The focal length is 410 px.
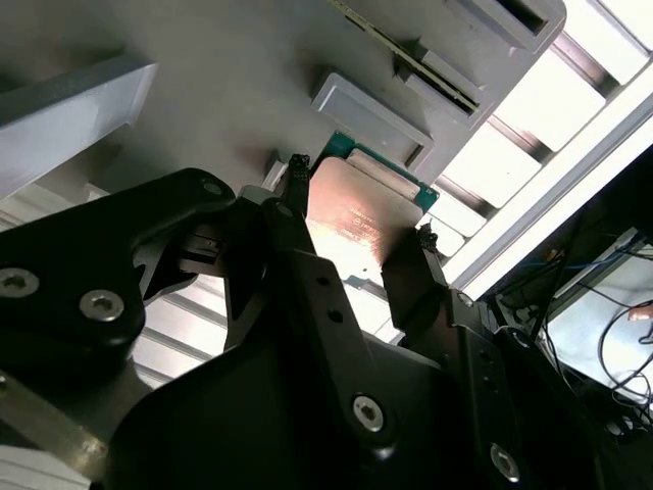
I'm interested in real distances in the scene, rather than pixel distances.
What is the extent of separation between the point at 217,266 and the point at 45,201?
0.593 feet

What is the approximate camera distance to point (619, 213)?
936 millimetres

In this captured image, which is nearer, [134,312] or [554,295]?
[134,312]

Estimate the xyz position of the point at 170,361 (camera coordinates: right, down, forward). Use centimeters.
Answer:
(-11.4, 8.8, 29.8)

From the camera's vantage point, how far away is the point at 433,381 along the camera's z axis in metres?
0.084

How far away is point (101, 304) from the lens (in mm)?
66

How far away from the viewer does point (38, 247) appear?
68 millimetres

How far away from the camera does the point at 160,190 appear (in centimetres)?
9.6

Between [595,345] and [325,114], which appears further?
[595,345]

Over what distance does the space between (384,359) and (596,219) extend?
4.321 feet

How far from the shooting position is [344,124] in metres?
0.184

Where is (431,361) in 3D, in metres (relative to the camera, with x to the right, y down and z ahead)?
(0.024, 0.027, 0.092)

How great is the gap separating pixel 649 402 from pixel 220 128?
1.844 metres

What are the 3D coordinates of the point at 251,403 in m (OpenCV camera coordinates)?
(-0.012, 0.026, 0.065)

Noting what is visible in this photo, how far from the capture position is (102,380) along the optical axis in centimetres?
6.3

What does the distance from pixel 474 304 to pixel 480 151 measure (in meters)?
0.114

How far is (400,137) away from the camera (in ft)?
0.611

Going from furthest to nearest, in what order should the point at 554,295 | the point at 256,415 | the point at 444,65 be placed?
the point at 554,295
the point at 444,65
the point at 256,415

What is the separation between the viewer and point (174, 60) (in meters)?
0.180

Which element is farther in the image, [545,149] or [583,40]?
[545,149]

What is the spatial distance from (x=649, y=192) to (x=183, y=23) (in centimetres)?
107.5

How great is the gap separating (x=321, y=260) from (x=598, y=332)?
4.766ft

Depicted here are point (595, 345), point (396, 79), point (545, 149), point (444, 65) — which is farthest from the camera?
point (595, 345)
